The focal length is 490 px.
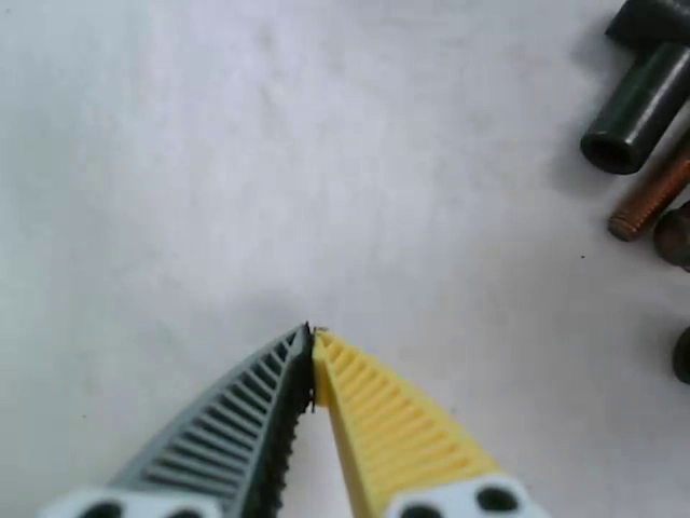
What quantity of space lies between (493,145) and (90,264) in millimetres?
132

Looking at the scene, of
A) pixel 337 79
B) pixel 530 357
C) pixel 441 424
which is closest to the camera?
pixel 441 424

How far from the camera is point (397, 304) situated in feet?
0.477

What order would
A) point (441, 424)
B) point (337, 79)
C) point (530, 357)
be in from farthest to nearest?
point (337, 79) → point (530, 357) → point (441, 424)

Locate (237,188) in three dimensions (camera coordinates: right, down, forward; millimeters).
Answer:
(-35, -23, 156)

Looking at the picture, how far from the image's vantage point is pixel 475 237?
14.7 cm

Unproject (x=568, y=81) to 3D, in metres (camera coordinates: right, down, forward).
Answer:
(0.070, -0.057, 0.154)

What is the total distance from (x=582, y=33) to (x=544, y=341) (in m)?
0.099

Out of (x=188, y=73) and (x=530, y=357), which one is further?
(x=188, y=73)

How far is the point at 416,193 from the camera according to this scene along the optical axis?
0.151 metres

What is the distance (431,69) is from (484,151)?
0.033m

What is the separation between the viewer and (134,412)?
145 millimetres

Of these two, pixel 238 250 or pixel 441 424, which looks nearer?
pixel 441 424

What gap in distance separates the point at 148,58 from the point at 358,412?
0.140 m

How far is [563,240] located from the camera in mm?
145

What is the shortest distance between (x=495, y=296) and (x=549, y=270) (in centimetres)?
1.8

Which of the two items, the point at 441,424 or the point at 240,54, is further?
the point at 240,54

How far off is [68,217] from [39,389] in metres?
0.054

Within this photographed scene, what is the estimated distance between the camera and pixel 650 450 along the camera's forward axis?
0.133 meters

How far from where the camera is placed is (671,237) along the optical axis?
0.442 feet

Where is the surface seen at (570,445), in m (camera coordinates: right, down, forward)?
(0.062, 0.051, 0.135)

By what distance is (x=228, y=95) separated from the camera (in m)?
0.162

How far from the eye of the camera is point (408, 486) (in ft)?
0.257
